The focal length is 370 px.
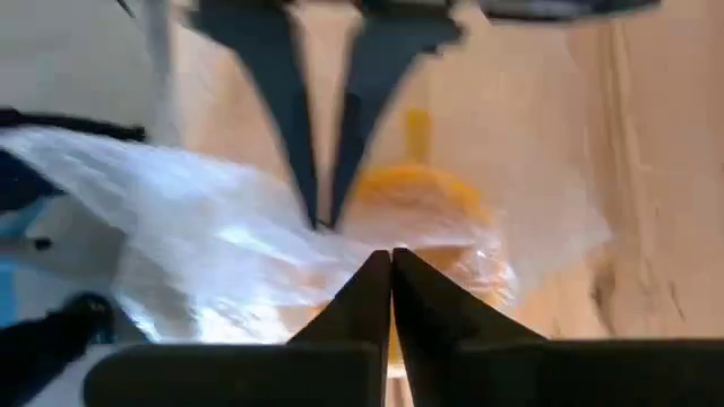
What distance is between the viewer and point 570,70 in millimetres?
252

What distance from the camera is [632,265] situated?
0.799 ft

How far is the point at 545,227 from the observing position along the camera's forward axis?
24.9 centimetres

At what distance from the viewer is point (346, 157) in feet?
0.411

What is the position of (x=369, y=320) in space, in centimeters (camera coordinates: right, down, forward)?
(0.1, 2.0, 6.4)

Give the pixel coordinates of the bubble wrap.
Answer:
(339, 243)

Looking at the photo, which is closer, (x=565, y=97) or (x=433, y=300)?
(x=433, y=300)

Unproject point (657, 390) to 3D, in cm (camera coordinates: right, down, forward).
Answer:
(2.9, 1.8, 3.6)

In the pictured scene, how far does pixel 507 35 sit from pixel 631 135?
0.109 m

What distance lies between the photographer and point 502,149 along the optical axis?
25.4 cm

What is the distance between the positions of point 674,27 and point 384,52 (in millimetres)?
259

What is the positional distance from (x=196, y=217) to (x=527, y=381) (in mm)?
168

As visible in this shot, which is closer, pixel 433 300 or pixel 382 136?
pixel 433 300

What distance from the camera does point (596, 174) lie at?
248 mm

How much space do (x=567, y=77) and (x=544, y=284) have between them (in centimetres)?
14.3

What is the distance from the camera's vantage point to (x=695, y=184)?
24.2cm

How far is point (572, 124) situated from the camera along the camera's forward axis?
0.251 metres

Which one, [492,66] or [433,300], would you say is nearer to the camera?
[433,300]
